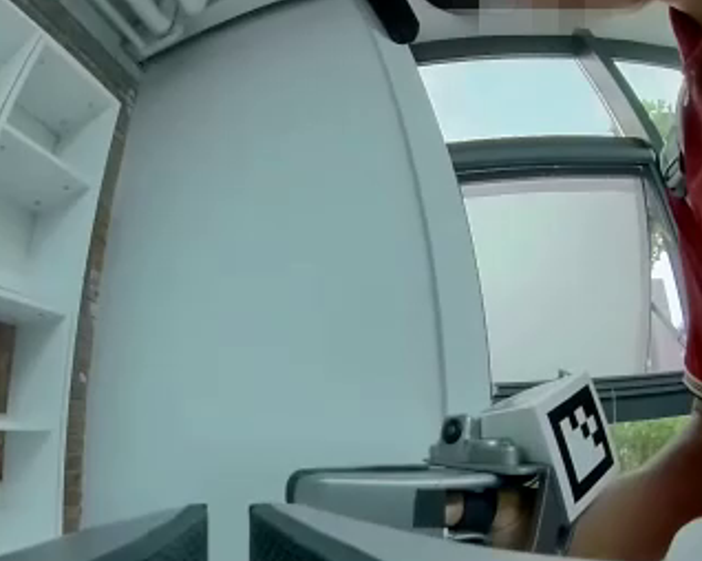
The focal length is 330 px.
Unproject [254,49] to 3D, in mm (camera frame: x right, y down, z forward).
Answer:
(-321, -979, 1270)

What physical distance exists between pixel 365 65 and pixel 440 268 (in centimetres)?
78.1

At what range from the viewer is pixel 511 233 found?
117.8 cm

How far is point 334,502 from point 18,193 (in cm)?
97.6

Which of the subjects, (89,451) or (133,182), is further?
(133,182)

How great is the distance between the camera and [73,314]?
53.8 centimetres

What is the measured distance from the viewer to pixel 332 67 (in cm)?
115.2

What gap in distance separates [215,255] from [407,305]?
543 millimetres

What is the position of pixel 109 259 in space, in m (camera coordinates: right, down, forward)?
(-0.825, -0.107, 0.969)

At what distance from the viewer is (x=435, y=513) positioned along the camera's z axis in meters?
0.140

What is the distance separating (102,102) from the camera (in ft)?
2.423

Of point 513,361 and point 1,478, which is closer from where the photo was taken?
point 1,478

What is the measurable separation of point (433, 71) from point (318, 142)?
2.685ft

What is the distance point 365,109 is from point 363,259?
511 mm

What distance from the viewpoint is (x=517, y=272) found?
112.8 cm

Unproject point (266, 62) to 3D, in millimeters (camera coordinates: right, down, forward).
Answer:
(-268, -866, 1220)

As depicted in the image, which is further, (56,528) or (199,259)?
(199,259)

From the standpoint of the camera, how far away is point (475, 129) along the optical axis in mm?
1324

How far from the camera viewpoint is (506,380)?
100.9 cm

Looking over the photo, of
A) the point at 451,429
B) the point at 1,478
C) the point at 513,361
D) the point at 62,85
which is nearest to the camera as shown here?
the point at 451,429

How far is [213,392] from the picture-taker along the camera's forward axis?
767 millimetres

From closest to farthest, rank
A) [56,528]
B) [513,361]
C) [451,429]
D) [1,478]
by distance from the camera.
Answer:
[451,429]
[56,528]
[1,478]
[513,361]

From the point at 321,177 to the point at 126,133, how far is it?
95.7 centimetres
